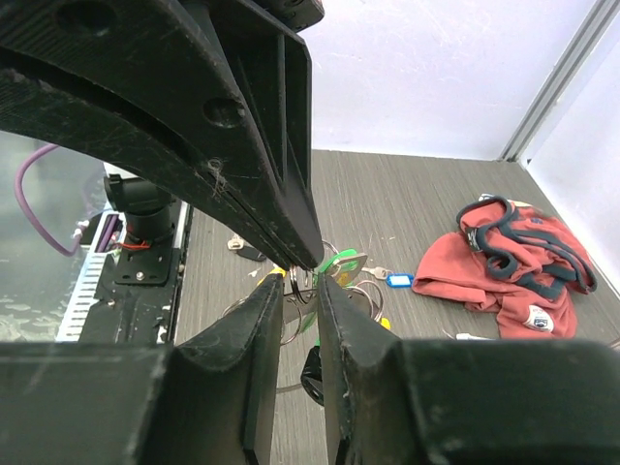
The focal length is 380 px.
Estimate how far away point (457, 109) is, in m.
0.811
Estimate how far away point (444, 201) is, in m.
0.730
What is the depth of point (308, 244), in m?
0.130
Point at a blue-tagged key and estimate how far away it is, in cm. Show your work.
Location: (401, 280)
Endpoints: (386, 280), (413, 280)
Size in the image = 413 - 386 = 27 px
Actual size ≈ 4.3 cm
Distance = focal length * actual size / size in the image = 380 * 4.3 / 27 = 60.5 cm
